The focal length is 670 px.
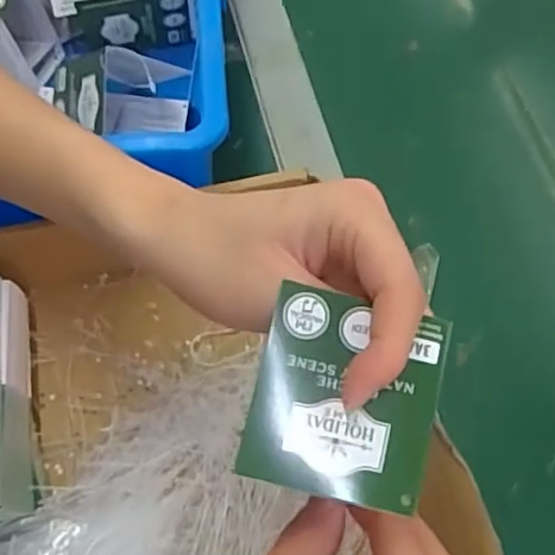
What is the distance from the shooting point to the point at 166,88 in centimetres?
49.5

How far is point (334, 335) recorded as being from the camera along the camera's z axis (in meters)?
0.237

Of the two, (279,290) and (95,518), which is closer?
(279,290)

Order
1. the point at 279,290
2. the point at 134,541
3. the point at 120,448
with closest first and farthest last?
the point at 279,290, the point at 134,541, the point at 120,448

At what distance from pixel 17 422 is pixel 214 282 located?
165 millimetres

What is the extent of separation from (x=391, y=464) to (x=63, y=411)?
0.225m

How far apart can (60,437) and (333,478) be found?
0.207m

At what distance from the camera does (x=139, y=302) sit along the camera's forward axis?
16.16 inches

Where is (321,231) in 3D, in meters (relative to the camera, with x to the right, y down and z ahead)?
(0.016, -0.017, 0.243)

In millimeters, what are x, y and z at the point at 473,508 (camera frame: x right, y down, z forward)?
(91, 107, 305)

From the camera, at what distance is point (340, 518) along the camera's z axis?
0.789ft

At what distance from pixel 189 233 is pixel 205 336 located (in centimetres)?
15.1

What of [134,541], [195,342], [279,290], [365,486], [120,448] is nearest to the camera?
[365,486]

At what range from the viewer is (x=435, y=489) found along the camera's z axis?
0.316 meters

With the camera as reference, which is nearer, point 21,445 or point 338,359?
point 338,359

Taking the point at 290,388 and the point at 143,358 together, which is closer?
the point at 290,388

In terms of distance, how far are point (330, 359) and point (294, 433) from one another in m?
0.029

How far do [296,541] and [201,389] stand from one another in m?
0.146

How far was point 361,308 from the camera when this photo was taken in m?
0.239

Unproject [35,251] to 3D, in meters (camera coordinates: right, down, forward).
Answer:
(-0.138, -0.015, 0.392)

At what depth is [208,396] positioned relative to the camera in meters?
0.370

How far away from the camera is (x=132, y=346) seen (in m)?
0.397

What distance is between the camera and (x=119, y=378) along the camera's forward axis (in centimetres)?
38.8
